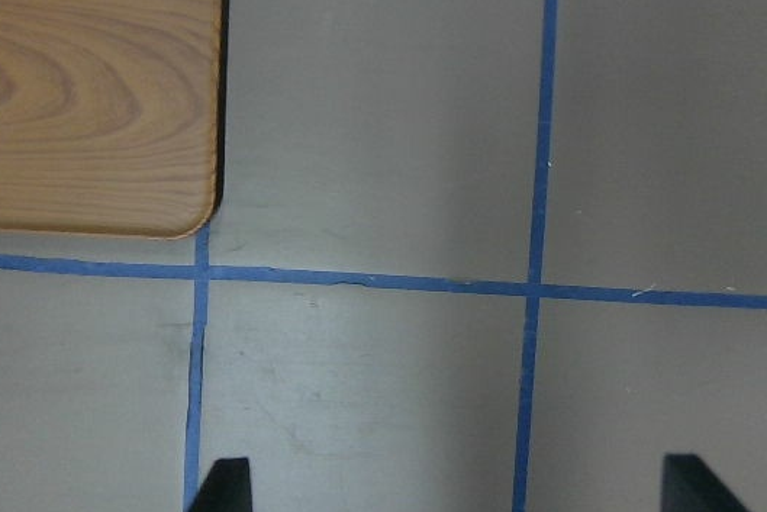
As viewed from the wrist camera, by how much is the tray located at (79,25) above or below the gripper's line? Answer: Up: 0.169 m
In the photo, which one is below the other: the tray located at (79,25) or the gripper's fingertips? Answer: The gripper's fingertips
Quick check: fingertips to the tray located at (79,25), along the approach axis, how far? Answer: 0.335 m
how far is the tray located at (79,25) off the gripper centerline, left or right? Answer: Left: 0.241 m
